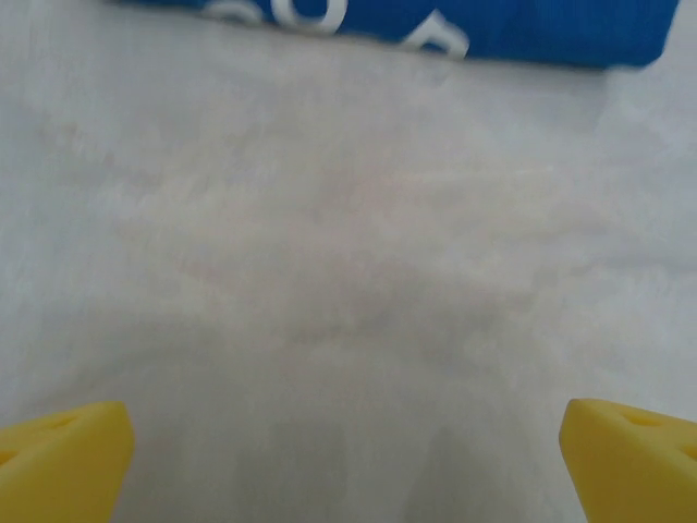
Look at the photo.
Prompt: Depth-wise, which is further back, the spot at <474, 229> or the spot at <559, 86>?
Response: the spot at <559, 86>

Prompt: closer to camera: the spot at <647, 222> or the spot at <166, 312>?
Response: the spot at <166, 312>

Prompt: Tell me the distance from the camera to the spot at <389, 144>. Report lengths in millimeters.
Response: 164 mm

Prompt: For this image, determine the depth of the spot at <463, 116>. Report lengths in millimeters.
Response: 175 mm

Prompt: Distance between the spot at <474, 229> and the spot at <463, 116> please
Report lengths in millimeters.
Response: 53 mm

Prompt: What is the distance between the spot at <559, 86> and the spot at <647, 222>, measured point to point? Report lengths in millimeters.
Response: 72 mm

Prompt: How far away does the spot at <679, 142> sit from the point where this was shot? Report lengths in millimeters.
Response: 182 mm

Prompt: how far the spot at <389, 144> from the spot at <166, 312>
Report lengths in millimeters.
Response: 100 mm

